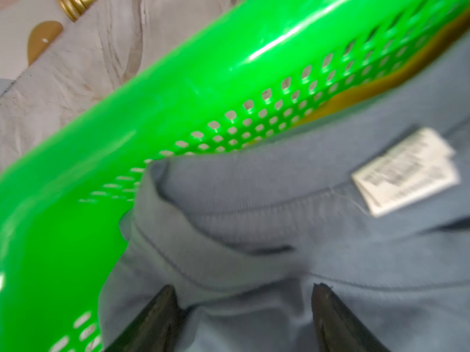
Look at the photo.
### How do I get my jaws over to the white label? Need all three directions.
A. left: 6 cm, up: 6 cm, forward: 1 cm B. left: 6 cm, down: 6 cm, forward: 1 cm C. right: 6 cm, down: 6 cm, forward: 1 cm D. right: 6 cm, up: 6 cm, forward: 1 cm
D

